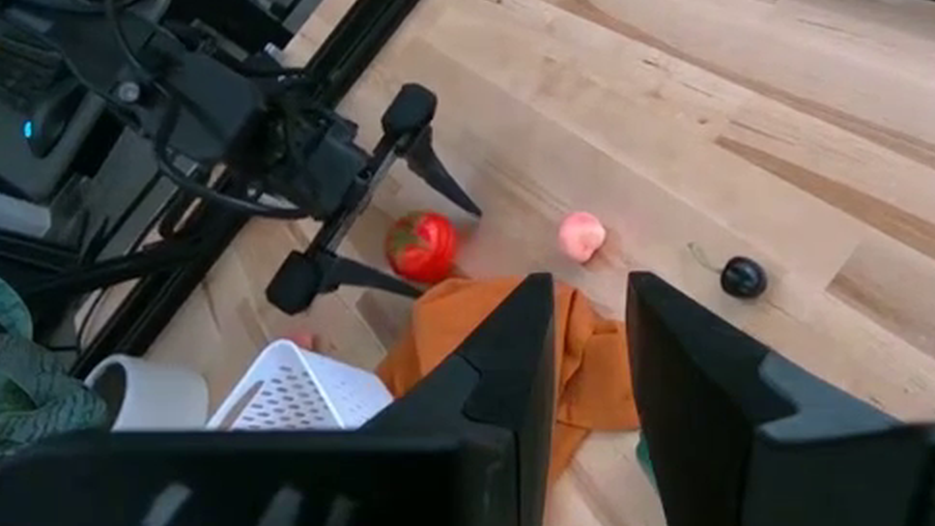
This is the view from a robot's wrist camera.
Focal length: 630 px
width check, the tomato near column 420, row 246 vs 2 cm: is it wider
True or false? True
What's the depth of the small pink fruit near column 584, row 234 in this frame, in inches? 16.4 in
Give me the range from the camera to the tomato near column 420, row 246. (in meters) 0.460 m
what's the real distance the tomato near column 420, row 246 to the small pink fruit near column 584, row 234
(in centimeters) 12.6 cm
